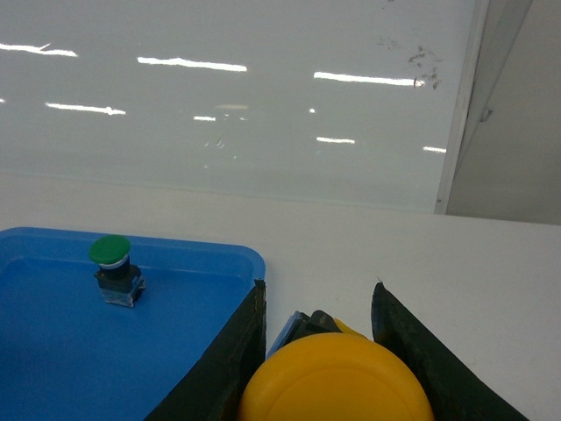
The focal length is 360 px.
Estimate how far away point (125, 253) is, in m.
0.339
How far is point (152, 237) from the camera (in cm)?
46.8
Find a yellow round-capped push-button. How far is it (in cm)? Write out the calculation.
Position in the image: (324, 376)
Edges: (252, 377), (415, 377)
Apparent span = 415 - 252 = 163 px
Physical span: about 3.2 cm
Distance from the camera = focal length * physical span / apparent span = 360 * 3.2 / 163 = 7.1 cm
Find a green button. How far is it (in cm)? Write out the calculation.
Position in the image: (110, 249)
Edges: (89, 249), (129, 249)
Apparent span = 129 - 89 = 40 px
Physical span: about 3.8 cm
Distance from the camera = focal length * physical span / apparent span = 360 * 3.8 / 40 = 34.2 cm
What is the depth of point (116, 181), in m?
0.576
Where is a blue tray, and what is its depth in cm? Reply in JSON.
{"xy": [82, 357], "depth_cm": 33.3}
